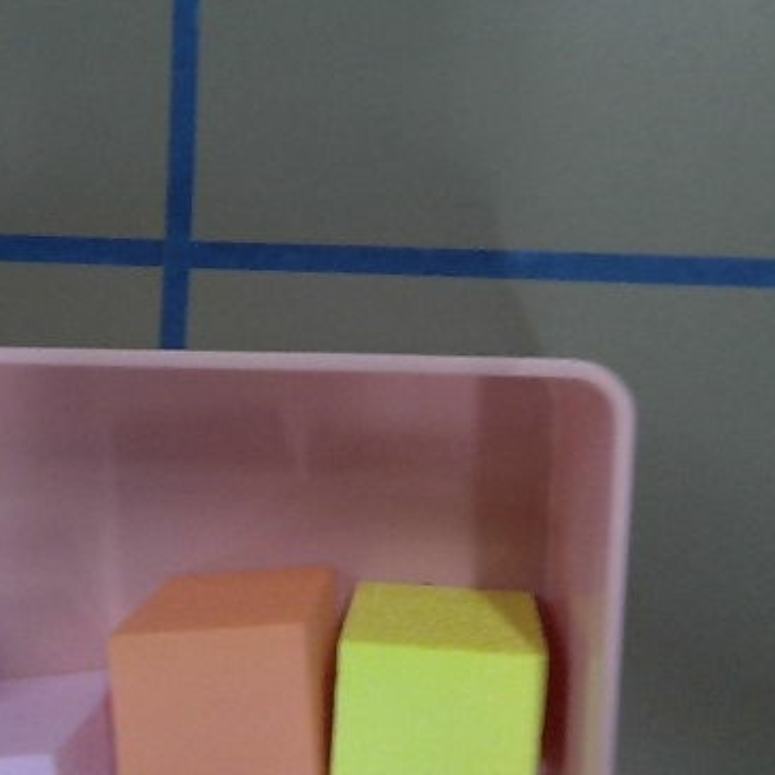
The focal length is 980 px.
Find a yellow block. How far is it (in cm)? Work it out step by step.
Pixel: (439, 714)
Edge pixels: (337, 694), (544, 706)
Apparent span = √((544 - 337)² + (706 - 694)²) = 207 px
Actual span ≈ 5.9 cm
Depth = focal length · actual span / apparent span = 980 · 5.9 / 207 = 27.9 cm
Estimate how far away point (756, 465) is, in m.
0.333
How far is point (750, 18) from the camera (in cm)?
33.2
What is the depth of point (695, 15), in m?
0.334
